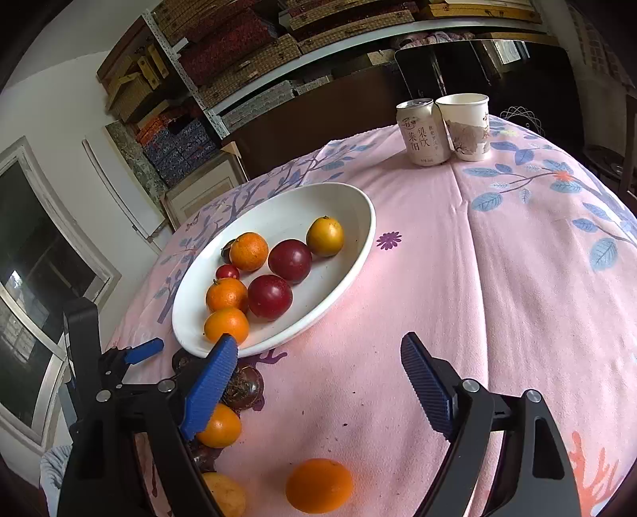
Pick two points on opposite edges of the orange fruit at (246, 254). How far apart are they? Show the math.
Real size ≈ 4.5 cm
Edges: (237, 268), (260, 235)
Apparent size = sqrt((260 - 237)^2 + (268 - 235)^2) = 40 px
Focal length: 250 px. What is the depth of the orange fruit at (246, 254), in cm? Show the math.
Depth = focal length * real size / apparent size = 250 * 4.5 / 40 = 28.1 cm
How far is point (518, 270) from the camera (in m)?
0.139
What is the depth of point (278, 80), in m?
0.921
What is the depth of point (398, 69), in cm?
73.2
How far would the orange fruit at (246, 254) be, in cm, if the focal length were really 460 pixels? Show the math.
Depth = focal length * real size / apparent size = 460 * 4.5 / 40 = 51.8 cm
